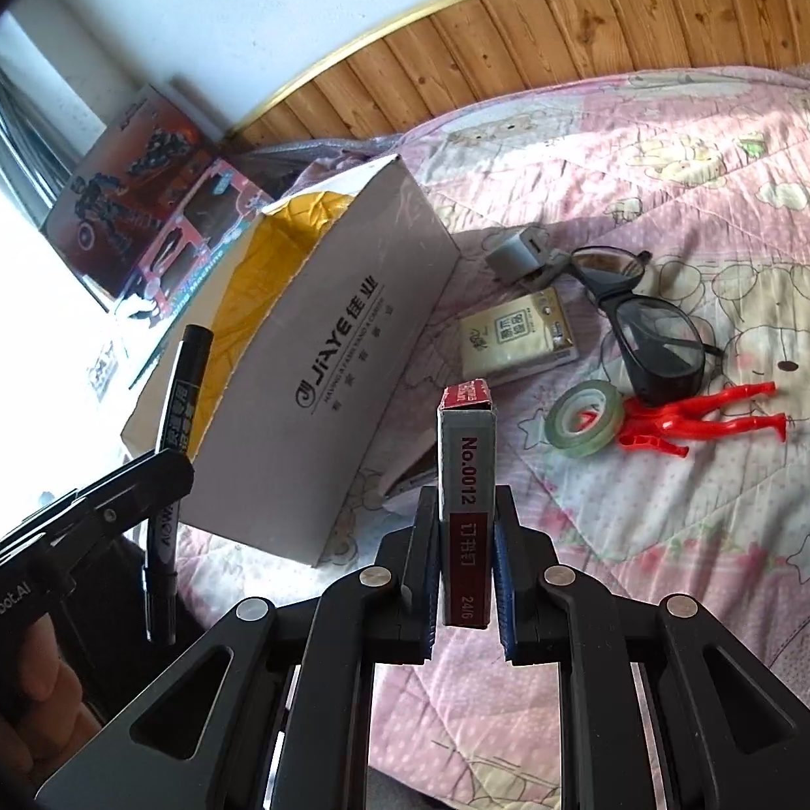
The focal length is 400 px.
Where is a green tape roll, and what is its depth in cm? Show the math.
Location: (597, 395)
Endpoints: (556, 448), (615, 389)
Size in pixels = √((615 − 556)² + (448 − 389)²) = 83 px
Actual size ≈ 4.7 cm
Depth = focal length × actual size / size in pixels = 400 × 4.7 / 83 = 22.7 cm
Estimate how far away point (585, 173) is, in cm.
35.8
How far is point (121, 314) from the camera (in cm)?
68.2
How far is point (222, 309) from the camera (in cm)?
39.5
